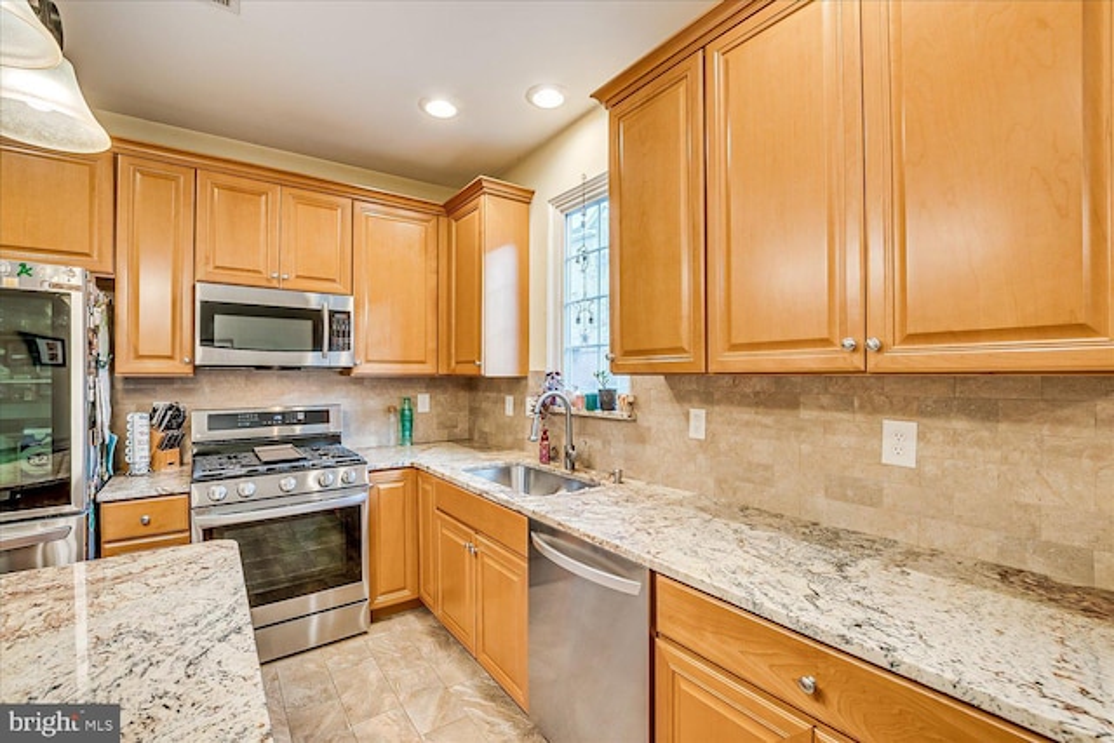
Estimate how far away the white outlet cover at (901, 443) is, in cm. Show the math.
Edges: (899, 420), (899, 467)
True size ≈ 12.8 cm
Size in the image = 467 − 420 = 47 px
Focal length ≈ 510 px
Depth = focal length × true size / size in the image = 510 × 12.8 / 47 = 138.9 cm
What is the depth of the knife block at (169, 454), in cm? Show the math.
Edges: (156, 430), (156, 471)
True size ≈ 20.3 cm
Size in the image = 471 − 430 = 41 px
Depth = focal length × true size / size in the image = 510 × 20.3 / 41 = 252.5 cm
